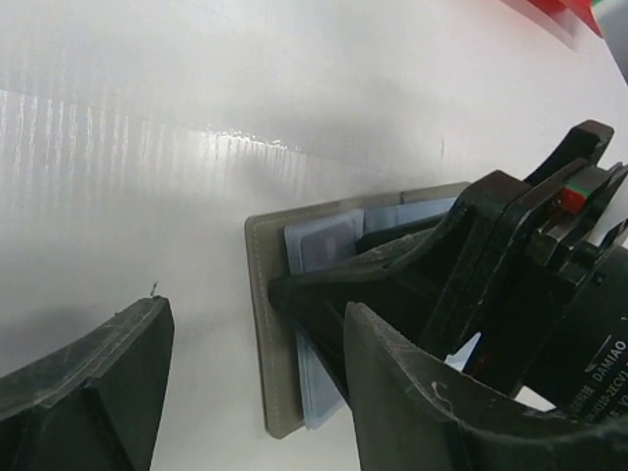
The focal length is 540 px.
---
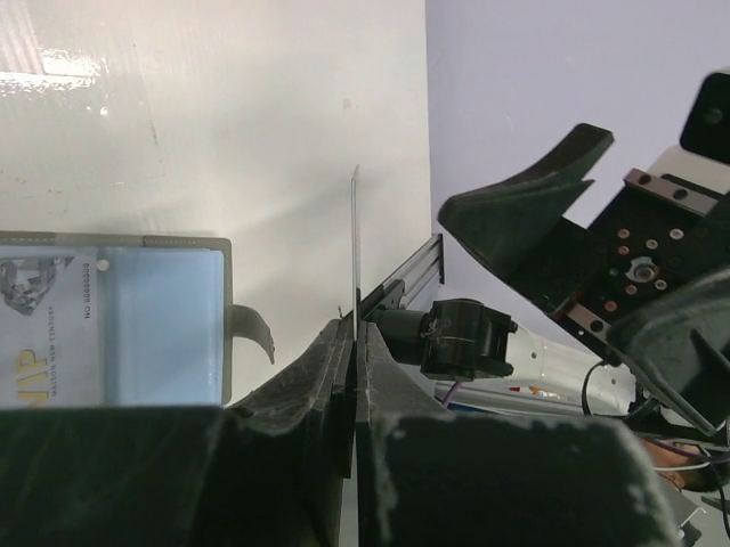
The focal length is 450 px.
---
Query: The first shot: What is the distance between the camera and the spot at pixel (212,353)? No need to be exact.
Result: ~223 millimetres
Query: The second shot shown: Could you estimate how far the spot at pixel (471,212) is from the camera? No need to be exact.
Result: ~203 millimetres
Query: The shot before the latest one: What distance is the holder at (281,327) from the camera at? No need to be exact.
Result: ~248 millimetres
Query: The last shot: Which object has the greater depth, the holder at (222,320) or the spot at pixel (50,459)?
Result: The holder at (222,320)
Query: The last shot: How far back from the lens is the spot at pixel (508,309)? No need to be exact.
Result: ~783 millimetres
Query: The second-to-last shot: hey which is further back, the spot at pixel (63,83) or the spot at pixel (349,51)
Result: The spot at pixel (349,51)
